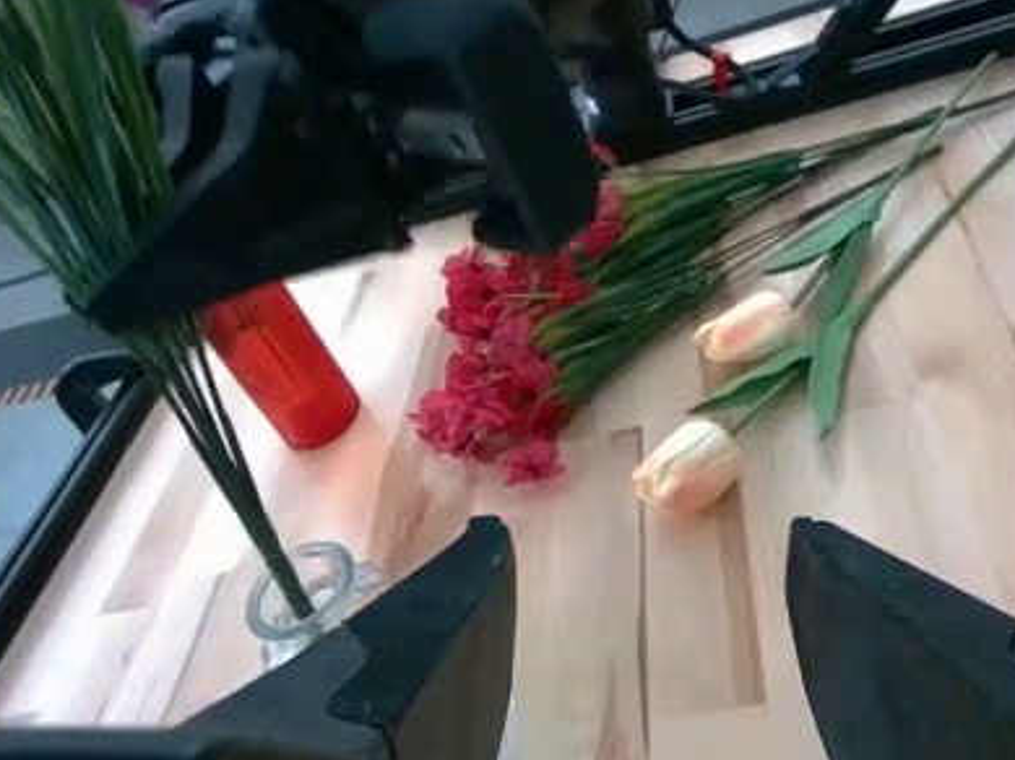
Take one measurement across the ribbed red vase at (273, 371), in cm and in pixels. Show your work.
Real span ≈ 5.0 cm
Opposite edges: (245, 391), (318, 342)
Apparent span = √((318 - 245)² + (391 - 342)²) = 88 px
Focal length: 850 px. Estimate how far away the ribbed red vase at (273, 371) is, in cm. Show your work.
Distance = focal length · real span / apparent span = 850 · 5.0 / 88 = 48.3 cm
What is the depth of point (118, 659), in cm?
42.3
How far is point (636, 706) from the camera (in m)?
0.314
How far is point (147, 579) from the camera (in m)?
0.461
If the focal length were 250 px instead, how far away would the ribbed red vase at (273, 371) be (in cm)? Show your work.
Distance = focal length · real span / apparent span = 250 · 5.0 / 88 = 14.2 cm
